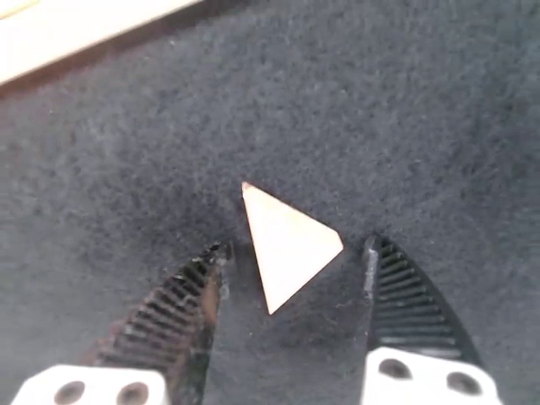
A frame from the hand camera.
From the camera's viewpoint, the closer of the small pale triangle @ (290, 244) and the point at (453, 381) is the point at (453, 381).
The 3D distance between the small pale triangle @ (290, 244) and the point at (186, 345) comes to 4.6 cm.
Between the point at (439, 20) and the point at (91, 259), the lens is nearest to the point at (439, 20).
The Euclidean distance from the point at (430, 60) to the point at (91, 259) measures 11.2 cm.
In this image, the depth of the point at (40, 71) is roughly 9.4 cm.
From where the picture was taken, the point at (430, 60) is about 9.2 cm away.
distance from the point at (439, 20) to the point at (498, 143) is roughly 3.7 cm
